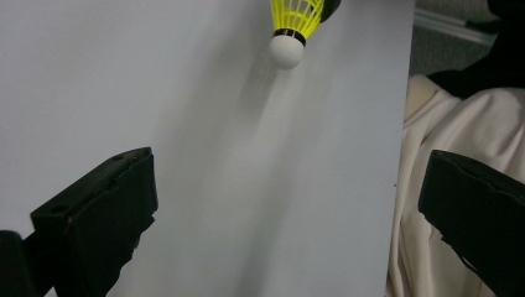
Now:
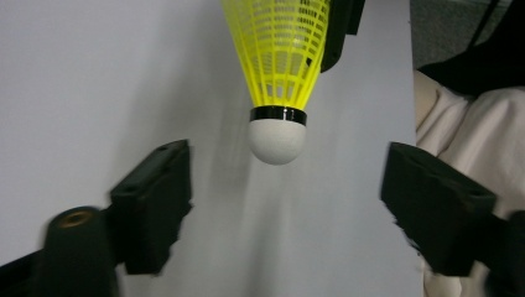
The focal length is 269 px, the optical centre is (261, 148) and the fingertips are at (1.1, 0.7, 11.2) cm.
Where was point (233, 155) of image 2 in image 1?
[258, 87]
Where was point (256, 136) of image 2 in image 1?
[273, 45]
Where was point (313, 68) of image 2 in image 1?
[314, 13]
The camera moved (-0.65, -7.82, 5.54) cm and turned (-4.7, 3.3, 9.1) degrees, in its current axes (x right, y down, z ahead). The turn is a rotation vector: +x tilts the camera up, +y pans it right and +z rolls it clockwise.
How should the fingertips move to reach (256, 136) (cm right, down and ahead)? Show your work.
In image 1: (273, 45)
Lens distortion: small
Corrected for the turn = (273, 45) rotated by (4.7, -3.3, -9.1) degrees = (239, 19)
Parallax in y = 19 - 136 = -117 px
Pixels from centre = 19 - 148 = -129 px
Depth = (focal length × move down - pixels from centre × move ahead) / parallax = (269 × (-7.82) - (-129) × 5.54) / (-117) = (-2103.58 - (-714.66)) / (-117) = -1388.92 / (-117) = 11.9 cm
Right of the camera = (x - centre x) × depth / focal length = (256 - 261) × 11.9 / 269 = -0.2 cm
Down from the camera = (y - centre y) × depth / focal length = (136 - 148) × 11.9 / 269 = -0.5 cm
From the fingertips = (right, down, depth) - fingertips = (-0.2, -0.5, 11.9) - (1.1, 0.7, 11.2) = (-1.3, -1.2, 0.7) cm
Between the fingers? maybe
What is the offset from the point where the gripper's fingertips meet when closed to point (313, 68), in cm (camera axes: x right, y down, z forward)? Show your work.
In image 1: (314, 13)
Lens distortion: small
Corrected for the turn = (314, 13) rotated by (4.7, -3.3, -9.1) degrees = (276, -20)
Parallax in y = -20 - 68 = -88 px
Pixels from centre = -20 - 148 = -168 px
Depth = (focal length × move down - pixels from centre × move ahead) / parallax = (269 × (-7.82) - (-168) × 5.54) / (-88) = (-2103.58 - (-930.72)) / (-88) = -1172.86 / (-88) = 13.3 cm
Right of the camera = (x - centre x) × depth / focal length = (313 - 261) × 13.3 / 269 = 2.6 cm
Down from the camera = (y - centre y) × depth / focal length = (68 - 148) × 13.3 / 269 = -4.0 cm
From the fingertips = (right, down, depth) - fingertips = (2.6, -4.0, 13.3) - (1.1, 0.7, 11.2) = (1.5, -4.7, 2.1) cm
Between the fingers? no
